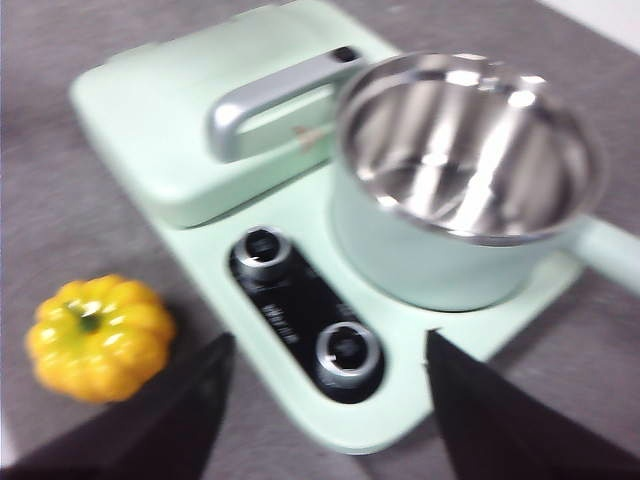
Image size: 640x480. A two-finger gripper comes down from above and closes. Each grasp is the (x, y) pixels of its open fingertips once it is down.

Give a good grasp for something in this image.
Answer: [[252, 220], [282, 301]]

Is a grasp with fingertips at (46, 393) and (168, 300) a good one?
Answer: Yes

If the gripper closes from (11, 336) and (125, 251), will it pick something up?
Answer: No

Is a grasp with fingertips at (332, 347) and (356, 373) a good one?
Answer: No

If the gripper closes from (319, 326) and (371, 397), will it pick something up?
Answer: Yes

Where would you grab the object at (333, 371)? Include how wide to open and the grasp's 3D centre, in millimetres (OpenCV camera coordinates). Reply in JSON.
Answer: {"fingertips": [[301, 345], [391, 375]], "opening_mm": 55, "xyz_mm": [10, 71, 264]}

